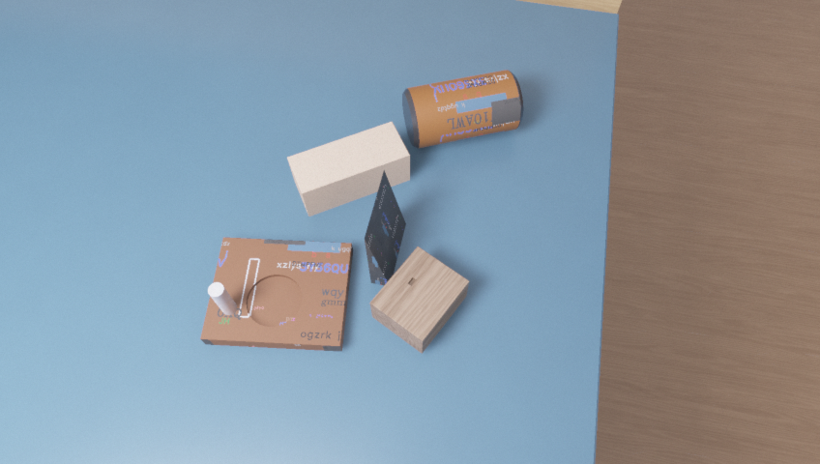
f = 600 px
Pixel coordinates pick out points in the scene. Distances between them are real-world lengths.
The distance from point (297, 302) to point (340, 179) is 129 mm.
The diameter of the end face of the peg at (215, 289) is 14 mm.
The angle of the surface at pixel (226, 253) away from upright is 90 degrees.
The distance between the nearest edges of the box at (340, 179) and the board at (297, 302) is 37 mm.
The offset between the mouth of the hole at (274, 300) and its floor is 4 mm.
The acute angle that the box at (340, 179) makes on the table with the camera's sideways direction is 23 degrees.
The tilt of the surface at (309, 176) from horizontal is 0 degrees.
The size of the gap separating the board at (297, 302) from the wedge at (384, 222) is 21 mm.
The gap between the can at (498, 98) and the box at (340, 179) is 16 mm.
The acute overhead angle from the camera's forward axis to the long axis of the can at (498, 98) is 77 degrees.
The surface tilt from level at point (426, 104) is 18 degrees.
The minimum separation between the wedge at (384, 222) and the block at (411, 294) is 6 mm.
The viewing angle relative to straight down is 28 degrees.
